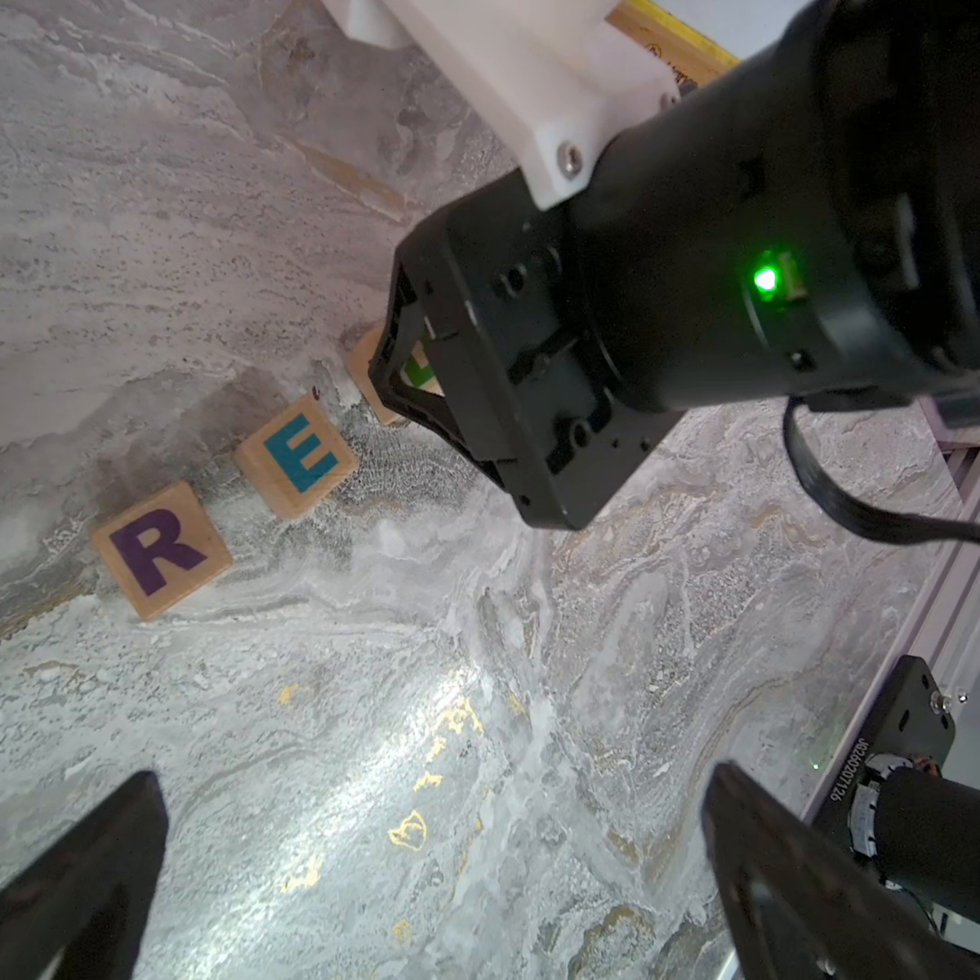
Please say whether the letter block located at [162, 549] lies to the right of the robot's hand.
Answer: Nope
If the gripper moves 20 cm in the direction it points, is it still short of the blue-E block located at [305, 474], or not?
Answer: Nope
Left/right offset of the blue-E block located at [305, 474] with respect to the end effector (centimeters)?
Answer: Left 4.4 cm
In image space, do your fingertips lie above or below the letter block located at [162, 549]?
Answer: Below
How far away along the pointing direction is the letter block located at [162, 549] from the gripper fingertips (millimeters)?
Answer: 75 mm
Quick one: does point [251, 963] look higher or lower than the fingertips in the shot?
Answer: Lower
